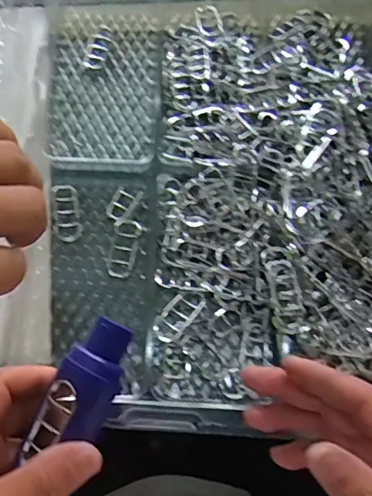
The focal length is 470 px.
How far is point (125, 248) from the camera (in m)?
0.400
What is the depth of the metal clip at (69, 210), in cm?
41.4
